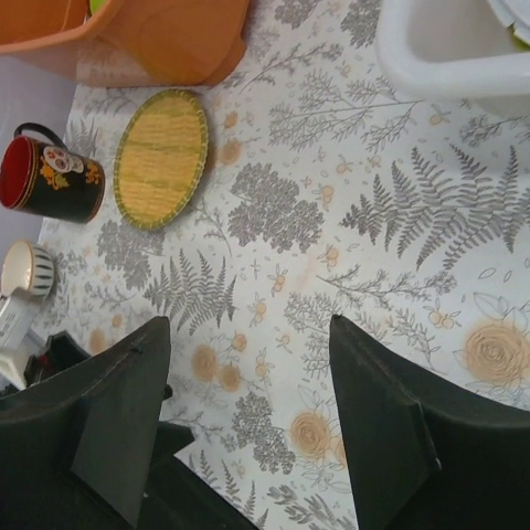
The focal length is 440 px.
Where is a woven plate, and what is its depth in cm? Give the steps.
Pixel: (162, 148)
Endpoints: (145, 228), (176, 90)
Size in pixels = √((176 − 145)² + (228 − 90)²) = 141 px
Real size ≈ 17.5 cm
Distance from the camera = focal length × real size ÷ size in pixels = 440 × 17.5 ÷ 141 = 54.6 cm
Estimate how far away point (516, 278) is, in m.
0.302
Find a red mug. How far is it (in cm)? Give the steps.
Pixel: (48, 181)
Endpoints: (2, 162), (104, 183)
Size in pixels = √((104 − 2)² + (183 − 162)²) = 104 px
Real size ≈ 14.3 cm
Distance from the camera = focal length × real size ÷ size in pixels = 440 × 14.3 ÷ 104 = 60.5 cm
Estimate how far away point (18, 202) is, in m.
0.578
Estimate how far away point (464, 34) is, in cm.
27.6
